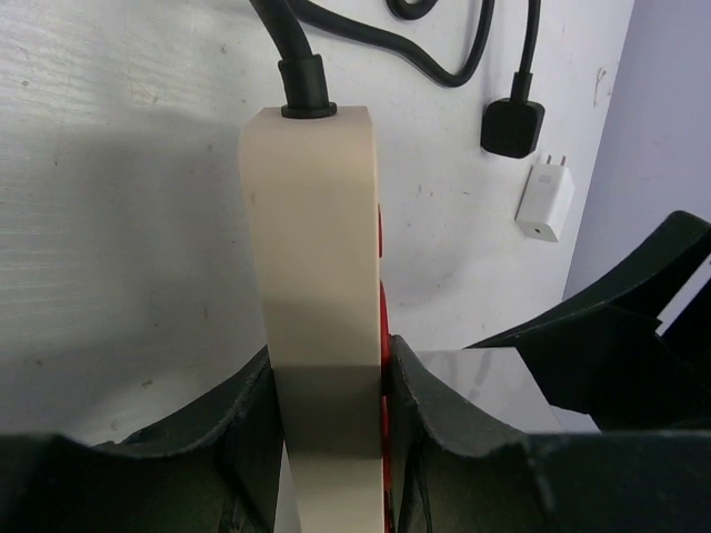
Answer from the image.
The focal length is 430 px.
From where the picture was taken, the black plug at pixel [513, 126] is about 279 mm away.
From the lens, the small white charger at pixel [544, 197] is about 375 mm away.
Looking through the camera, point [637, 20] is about 615 mm away.
